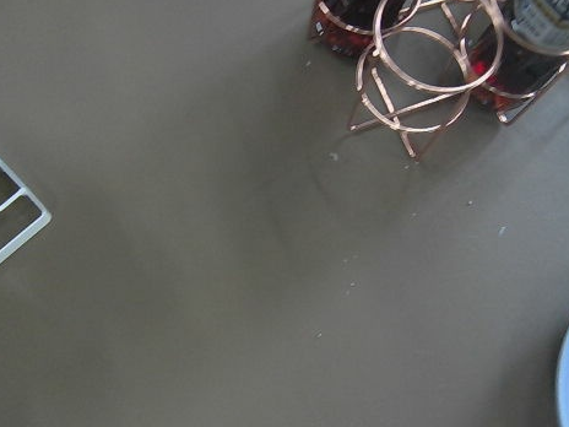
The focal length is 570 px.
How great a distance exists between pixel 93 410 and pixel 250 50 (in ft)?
1.019

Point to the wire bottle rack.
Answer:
[424, 69]

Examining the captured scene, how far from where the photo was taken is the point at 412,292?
442 millimetres

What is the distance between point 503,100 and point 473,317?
0.579 ft

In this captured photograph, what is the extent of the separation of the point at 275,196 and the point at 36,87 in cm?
21.1

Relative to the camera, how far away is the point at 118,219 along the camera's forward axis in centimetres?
44.3

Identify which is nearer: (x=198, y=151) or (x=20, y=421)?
(x=20, y=421)

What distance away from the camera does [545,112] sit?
1.634 ft

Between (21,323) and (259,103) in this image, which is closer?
(21,323)

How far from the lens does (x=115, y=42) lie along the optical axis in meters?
0.486

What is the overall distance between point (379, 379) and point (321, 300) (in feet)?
0.241

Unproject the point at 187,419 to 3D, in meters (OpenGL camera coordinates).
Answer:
(-0.070, -0.147, -0.403)

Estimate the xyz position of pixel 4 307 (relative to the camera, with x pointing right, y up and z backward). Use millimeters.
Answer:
(-204, -68, -419)

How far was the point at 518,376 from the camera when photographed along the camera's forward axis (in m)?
0.429

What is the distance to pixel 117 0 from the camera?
497 mm

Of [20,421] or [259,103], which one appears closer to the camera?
[20,421]

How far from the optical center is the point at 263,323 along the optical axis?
1.402 ft

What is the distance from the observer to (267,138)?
1.548 feet
